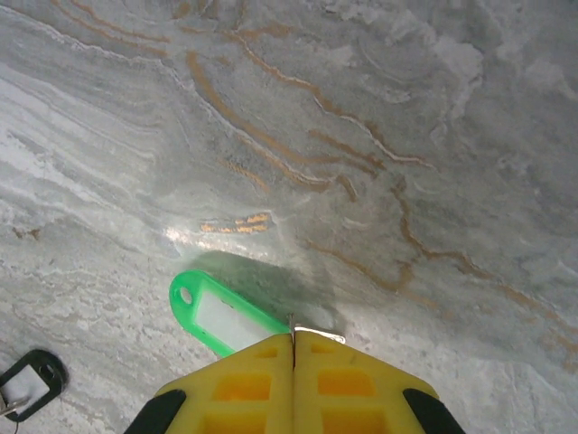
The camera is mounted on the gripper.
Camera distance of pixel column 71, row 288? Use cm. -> 13.0 cm
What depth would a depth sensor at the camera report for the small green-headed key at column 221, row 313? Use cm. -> 10.7 cm
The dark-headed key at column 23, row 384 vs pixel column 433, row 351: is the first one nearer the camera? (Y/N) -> N
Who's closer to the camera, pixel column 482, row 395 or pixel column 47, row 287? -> Pixel column 482, row 395
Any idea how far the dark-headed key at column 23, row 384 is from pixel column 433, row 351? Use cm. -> 16.7 cm
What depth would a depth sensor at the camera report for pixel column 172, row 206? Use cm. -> 11.1 cm
